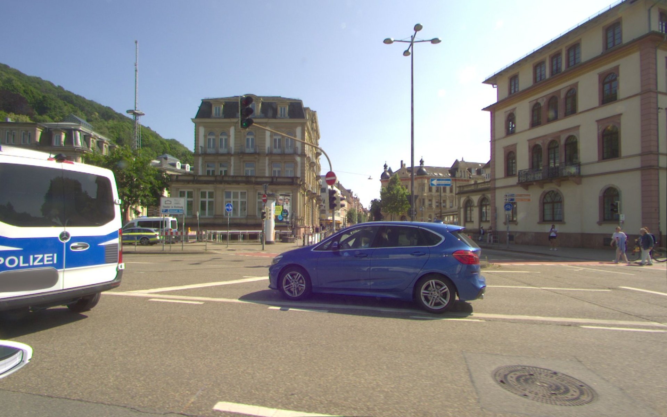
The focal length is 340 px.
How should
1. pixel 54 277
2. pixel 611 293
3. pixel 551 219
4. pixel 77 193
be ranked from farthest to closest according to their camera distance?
pixel 551 219 → pixel 611 293 → pixel 77 193 → pixel 54 277

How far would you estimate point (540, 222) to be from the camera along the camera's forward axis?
1122 inches

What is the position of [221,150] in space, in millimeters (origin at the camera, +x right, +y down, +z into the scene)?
(-15331, -8448, 46623)

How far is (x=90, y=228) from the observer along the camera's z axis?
495cm

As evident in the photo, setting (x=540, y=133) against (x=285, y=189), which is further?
(x=285, y=189)

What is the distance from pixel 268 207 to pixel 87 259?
19.2 metres

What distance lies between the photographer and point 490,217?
35637 mm

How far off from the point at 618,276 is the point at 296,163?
38.7 m

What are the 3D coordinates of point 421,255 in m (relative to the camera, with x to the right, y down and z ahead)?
(1.51, 0.67, 5.87)

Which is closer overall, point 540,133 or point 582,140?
point 582,140

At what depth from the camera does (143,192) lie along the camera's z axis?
38.2 m

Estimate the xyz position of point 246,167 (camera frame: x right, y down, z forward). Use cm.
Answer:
(-1188, -621, 4630)

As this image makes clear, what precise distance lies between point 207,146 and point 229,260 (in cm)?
3478

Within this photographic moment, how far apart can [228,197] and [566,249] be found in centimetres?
3803

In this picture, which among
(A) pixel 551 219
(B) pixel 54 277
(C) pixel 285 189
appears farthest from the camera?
(C) pixel 285 189

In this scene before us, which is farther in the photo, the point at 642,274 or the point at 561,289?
the point at 642,274

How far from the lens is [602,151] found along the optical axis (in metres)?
24.0

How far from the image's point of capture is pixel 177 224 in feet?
110

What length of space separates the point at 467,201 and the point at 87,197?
3878cm

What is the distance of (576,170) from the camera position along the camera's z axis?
2571 cm

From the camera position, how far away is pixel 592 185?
80.6 feet

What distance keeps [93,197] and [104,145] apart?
53364 mm

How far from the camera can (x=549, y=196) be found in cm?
2831
